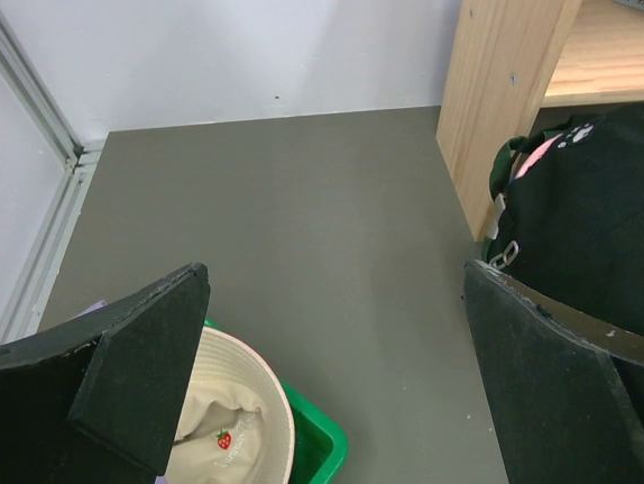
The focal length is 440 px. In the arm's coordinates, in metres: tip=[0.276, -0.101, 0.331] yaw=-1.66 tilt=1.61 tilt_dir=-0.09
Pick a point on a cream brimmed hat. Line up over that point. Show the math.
Cream brimmed hat: pixel (237, 430)
Going straight down, the gripper lands at: (340, 461)
Gap right in the image: about -0.092 m
Gap up in the image: about 0.033 m
Image right, in the arm's axes = (cos(yaw), sin(yaw)) = (cos(-1.66), sin(-1.66)) = (-0.089, -0.996)
Image up, in the arm's axes = (-sin(yaw), cos(yaw)) = (0.996, -0.089)
Move = gap right * image right + gap up * image up = -0.092 * (-0.089, -0.996) + 0.033 * (0.996, -0.089) = (0.041, 0.089) m
Target = tip + move = (0.276, -0.101) + (0.041, 0.089) = (0.317, -0.012) m
Length of the move = sqrt(0.041^2 + 0.089^2) = 0.098 m
Lined up to begin with (within 0.02 m)? 0.098 >= 0.02, so no
